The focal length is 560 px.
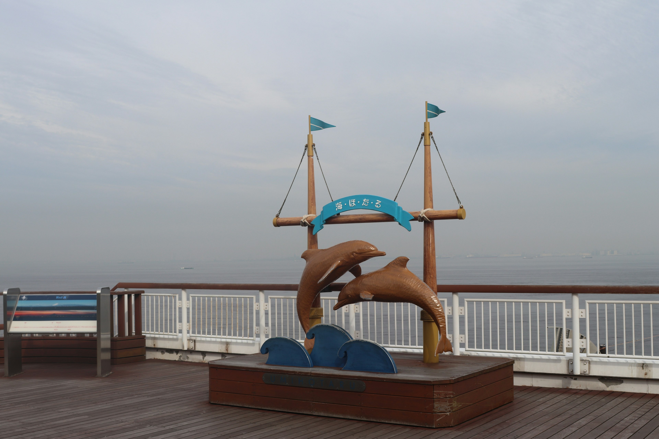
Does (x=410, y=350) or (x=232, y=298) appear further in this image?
(x=232, y=298)

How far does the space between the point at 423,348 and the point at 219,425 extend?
85.7 inches

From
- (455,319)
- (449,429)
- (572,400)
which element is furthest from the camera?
(455,319)

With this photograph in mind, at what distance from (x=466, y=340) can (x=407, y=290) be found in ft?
4.71

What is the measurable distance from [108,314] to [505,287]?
5.10 m

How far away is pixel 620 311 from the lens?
3095 centimetres

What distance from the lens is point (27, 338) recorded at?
8477mm

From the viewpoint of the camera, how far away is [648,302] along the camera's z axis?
5012 millimetres

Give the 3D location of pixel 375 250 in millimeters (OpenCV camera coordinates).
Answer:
(465, 318, 5648)

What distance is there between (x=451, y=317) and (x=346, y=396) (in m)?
2.42

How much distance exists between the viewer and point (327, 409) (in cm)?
505

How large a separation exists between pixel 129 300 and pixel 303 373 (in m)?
4.14

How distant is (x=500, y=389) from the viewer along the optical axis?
534 cm

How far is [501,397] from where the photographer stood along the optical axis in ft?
17.5

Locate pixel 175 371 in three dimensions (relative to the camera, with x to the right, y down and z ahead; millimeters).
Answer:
(-2070, 2054, 7539)

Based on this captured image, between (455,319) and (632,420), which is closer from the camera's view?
(632,420)

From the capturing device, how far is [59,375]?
7406 mm

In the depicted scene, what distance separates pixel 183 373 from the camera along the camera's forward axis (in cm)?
738

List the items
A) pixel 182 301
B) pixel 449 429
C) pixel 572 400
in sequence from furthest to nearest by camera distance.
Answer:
pixel 182 301
pixel 572 400
pixel 449 429

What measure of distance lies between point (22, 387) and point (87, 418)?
2.06m

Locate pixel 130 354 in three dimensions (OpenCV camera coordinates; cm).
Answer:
(-295, 199, 827)

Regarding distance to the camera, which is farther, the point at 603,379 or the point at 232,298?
the point at 232,298

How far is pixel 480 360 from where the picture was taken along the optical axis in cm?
560
